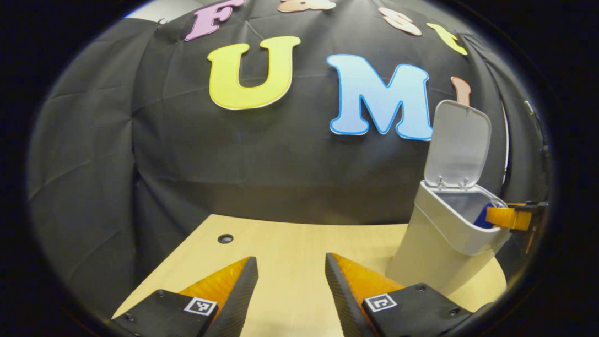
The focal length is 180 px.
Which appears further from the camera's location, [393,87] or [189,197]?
[189,197]

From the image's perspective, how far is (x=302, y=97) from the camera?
0.506 meters

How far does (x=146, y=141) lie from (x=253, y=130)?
1.791 ft

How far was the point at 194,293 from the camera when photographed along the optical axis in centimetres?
6.3

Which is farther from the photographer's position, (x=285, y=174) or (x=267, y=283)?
(x=285, y=174)

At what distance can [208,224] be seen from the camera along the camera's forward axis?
0.613 metres

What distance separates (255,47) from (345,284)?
700 millimetres

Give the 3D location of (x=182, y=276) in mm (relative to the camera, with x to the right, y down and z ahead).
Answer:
(-331, 344, 326)

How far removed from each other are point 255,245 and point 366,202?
421mm

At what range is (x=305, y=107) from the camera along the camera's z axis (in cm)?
51.4

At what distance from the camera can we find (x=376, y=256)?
45.6cm

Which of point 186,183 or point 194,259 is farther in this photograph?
point 186,183

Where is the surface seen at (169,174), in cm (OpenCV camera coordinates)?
(-55.4, 1.9, 60.6)

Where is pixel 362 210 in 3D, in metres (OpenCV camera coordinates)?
(0.234, 0.172, 0.600)

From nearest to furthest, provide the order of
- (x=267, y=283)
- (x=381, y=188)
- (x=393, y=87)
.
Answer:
(x=267, y=283)
(x=393, y=87)
(x=381, y=188)

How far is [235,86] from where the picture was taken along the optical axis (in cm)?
49.1

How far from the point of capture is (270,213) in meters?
0.630

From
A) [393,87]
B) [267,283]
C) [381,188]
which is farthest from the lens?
[381,188]

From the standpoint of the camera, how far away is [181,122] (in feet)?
1.782

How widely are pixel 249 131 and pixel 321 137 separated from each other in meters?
0.229

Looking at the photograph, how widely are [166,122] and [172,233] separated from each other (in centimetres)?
62.1

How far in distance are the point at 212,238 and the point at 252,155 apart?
370 millimetres

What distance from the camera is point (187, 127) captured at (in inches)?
21.56
